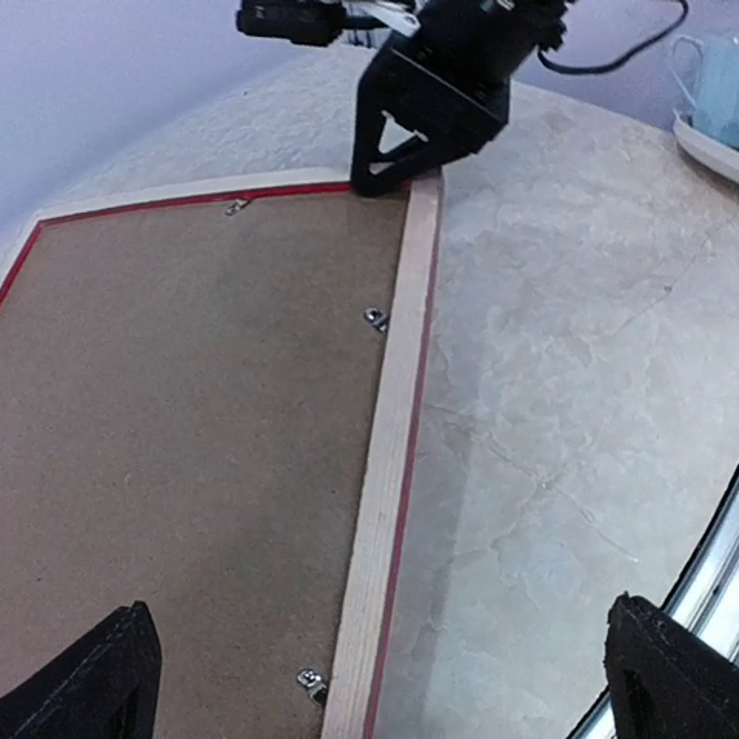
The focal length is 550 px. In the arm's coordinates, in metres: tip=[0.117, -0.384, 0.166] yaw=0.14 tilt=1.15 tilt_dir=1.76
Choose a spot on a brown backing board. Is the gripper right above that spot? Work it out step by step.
Brown backing board: pixel (157, 438)
Going straight down, the gripper lands at: (416, 701)
Offset right in the picture ≈ -0.119 m
Offset up in the picture ≈ 0.117 m
Picture right, in the arm's axes = (cos(yaw), sin(yaw)) = (cos(0.14), sin(0.14)) = (0.990, 0.140)
Picture up, in the arm's axes = (-sin(yaw), cos(yaw)) = (-0.140, 0.990)
Move = offset right · picture right + offset up · picture up = -0.119 · (0.990, 0.140) + 0.117 · (-0.140, 0.990) = (-0.134, 0.099) m
Goal = tip + move = (0.117, -0.384) + (-0.134, 0.099) = (-0.017, -0.285) m
Distance to move = √((-0.134)² + 0.099²) = 0.167 m
Lined up (within 0.02 m)? 0.167 ≥ 0.02, so no
